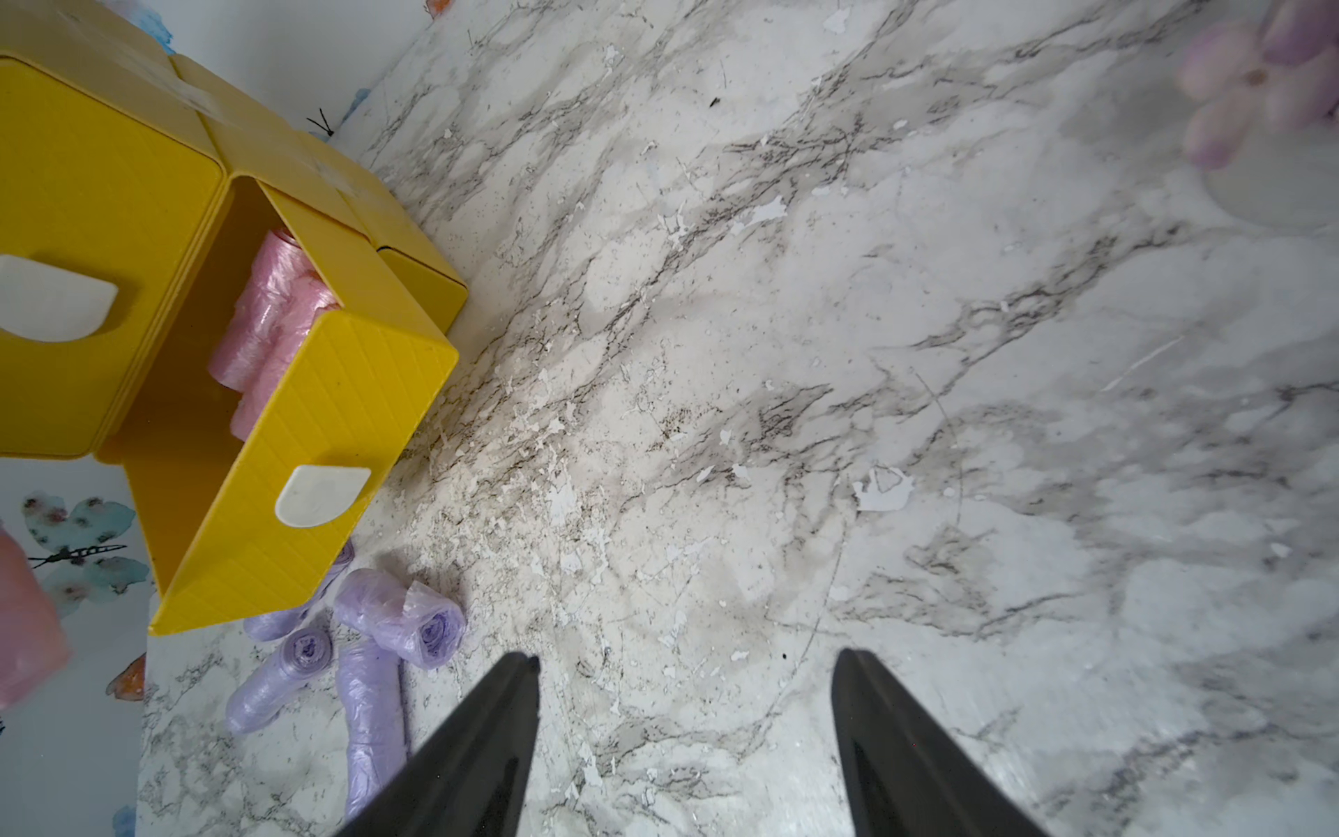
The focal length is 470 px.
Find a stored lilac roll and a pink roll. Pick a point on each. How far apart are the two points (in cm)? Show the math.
Stored lilac roll: pixel (304, 655), depth ≈ 36.4 cm
Pink roll: pixel (281, 263), depth ≈ 28.1 cm
Difference in the image plane ≈ 26.4 cm
Depth difference = 36.4 - 28.1 = 8.3 cm
Total distance = √(difference in the image plane² + depth difference²) = √(26.4² + 8.3²) = 27.7 cm
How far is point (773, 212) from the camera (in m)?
0.263
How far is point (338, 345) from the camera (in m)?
0.207
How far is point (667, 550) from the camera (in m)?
0.259
